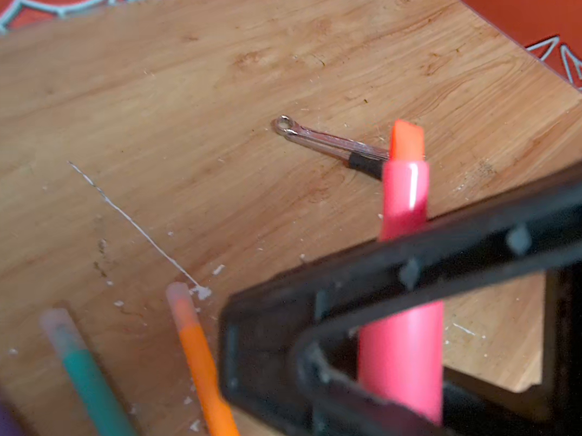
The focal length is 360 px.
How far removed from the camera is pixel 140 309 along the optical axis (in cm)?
31.8

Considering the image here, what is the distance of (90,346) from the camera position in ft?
1.002

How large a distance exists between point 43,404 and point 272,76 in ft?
1.135

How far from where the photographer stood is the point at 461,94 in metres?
0.440

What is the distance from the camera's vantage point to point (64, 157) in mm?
396

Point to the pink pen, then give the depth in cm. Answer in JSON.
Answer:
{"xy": [404, 189], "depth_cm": 6.4}

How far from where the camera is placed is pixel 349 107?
427 millimetres

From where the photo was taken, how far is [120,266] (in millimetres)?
337

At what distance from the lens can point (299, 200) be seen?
0.363 m

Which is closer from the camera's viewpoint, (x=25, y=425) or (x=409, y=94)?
(x=25, y=425)

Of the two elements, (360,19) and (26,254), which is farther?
(360,19)

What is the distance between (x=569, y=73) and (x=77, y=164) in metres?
0.674

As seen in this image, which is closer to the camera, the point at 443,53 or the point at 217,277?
the point at 217,277

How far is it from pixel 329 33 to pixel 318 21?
0.089 feet

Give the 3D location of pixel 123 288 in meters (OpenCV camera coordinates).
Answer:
(-0.123, 0.052, 0.328)

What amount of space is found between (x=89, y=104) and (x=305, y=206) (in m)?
0.237

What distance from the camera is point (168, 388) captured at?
0.938 ft

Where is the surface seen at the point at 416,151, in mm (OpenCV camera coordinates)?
(24, -12, 65)
